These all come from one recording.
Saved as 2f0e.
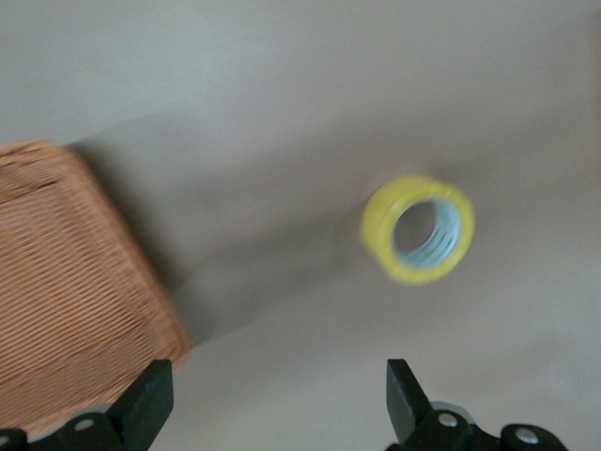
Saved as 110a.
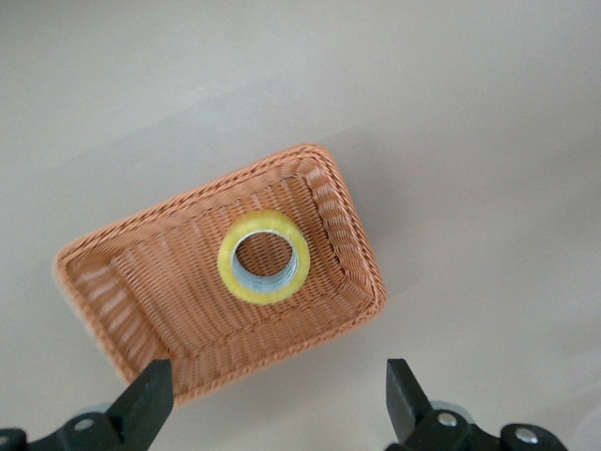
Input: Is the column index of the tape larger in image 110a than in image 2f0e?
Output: No.
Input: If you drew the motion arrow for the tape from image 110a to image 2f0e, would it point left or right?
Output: Right.
